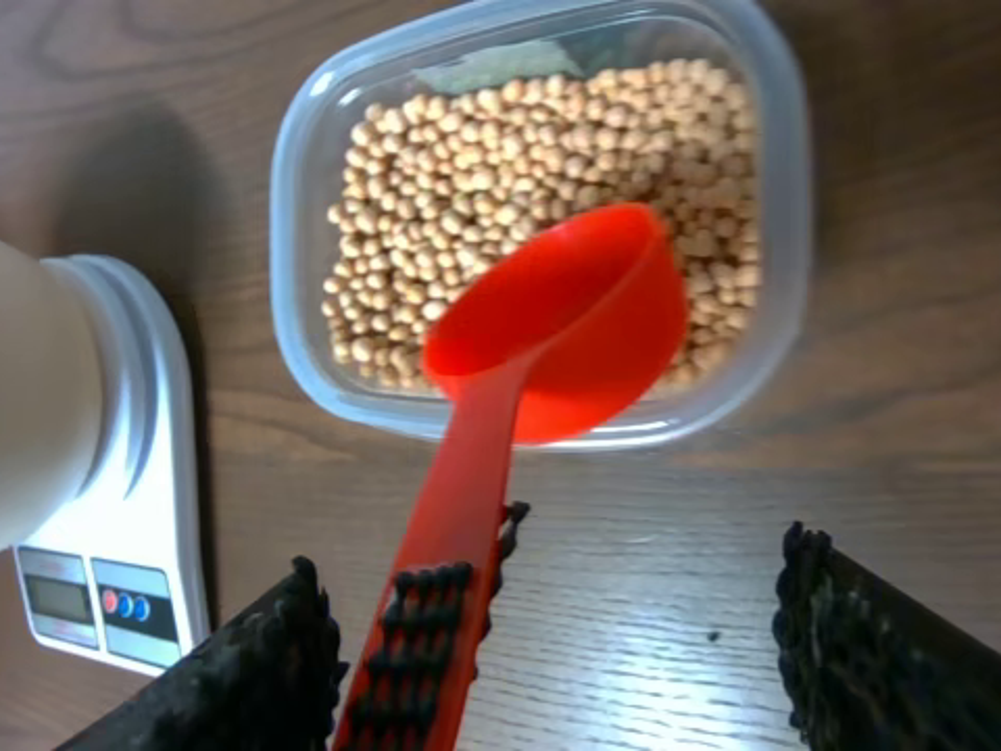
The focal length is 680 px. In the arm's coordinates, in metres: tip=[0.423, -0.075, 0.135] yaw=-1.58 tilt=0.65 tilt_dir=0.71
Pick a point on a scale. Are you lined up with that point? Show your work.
Scale: at (111, 555)
Where the gripper would land if lowered vertically: (532, 620)
Gap right in the picture ≈ -0.316 m
Gap up in the picture ≈ -0.051 m, after correcting for the viewing angle (in raw pixels, the point is above the landing spot)
Picture right, in the arm's axes = (cos(yaw), sin(yaw)) = (cos(-1.58), sin(-1.58)) = (-0.009, -1.000)
Picture up, in the arm's axes = (-sin(yaw), cos(yaw)) = (1.000, -0.009)
Move = gap right × picture right + gap up × picture up = -0.316 × (-0.009, -1.000) + (-0.051) × (1.000, -0.009) = (-0.048, 0.316) m
Target = tip + move = (0.423, -0.075) + (-0.048, 0.316) = (0.375, 0.241) m
Distance to move = √((-0.048)² + 0.316²) = 0.320 m
Lined up (within 0.02 m)? 0.320 ≥ 0.02, so no
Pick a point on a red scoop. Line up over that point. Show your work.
Red scoop: at (578, 343)
Where the gripper would land if lowered vertically: (532, 620)
Gap right in the picture ≈ -0.010 m, after correcting for the viewing angle (in raw pixels, the point is right of the landing spot)
Gap up in the picture ≈ 0.043 m
Picture right, in the arm's axes = (cos(yaw), sin(yaw)) = (cos(-1.58), sin(-1.58)) = (-0.009, -1.000)
Picture up, in the arm's axes = (-sin(yaw), cos(yaw)) = (1.000, -0.009)
Move = gap right × picture right + gap up × picture up = -0.010 × (-0.009, -1.000) + 0.043 × (1.000, -0.009) = (0.043, 0.010) m
Target = tip + move = (0.423, -0.075) + (0.043, 0.010) = (0.466, -0.065) m
Distance to move = √(0.043² + 0.010²) = 0.044 m
Already lined up (within 0.02 m)? 0.044 ≥ 0.02, so no
